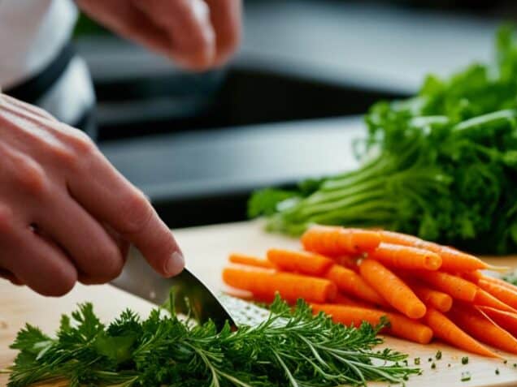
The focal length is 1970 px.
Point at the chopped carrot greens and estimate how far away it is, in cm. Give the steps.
Location: (203, 359)
Edge pixels: (16, 359), (406, 356)
Apparent size = √((406 − 16)² + (359 − 356)²) = 390 px
Real size ≈ 17.6 cm
Distance = focal length × real size ÷ apparent size = 1970 × 17.6 ÷ 390 = 88.9 cm
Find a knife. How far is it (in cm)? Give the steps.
Location: (173, 285)
Edge pixels: (122, 269), (233, 320)
Apparent size = √((233 − 122)² + (320 − 269)²) = 122 px
Real size ≈ 6.1 cm
Distance = focal length × real size ÷ apparent size = 1970 × 6.1 ÷ 122 = 98.5 cm
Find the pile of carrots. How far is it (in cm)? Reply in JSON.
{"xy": [409, 293], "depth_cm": 96.3}
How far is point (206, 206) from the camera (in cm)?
128.2
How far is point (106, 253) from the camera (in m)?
0.888
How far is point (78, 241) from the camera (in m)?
0.879
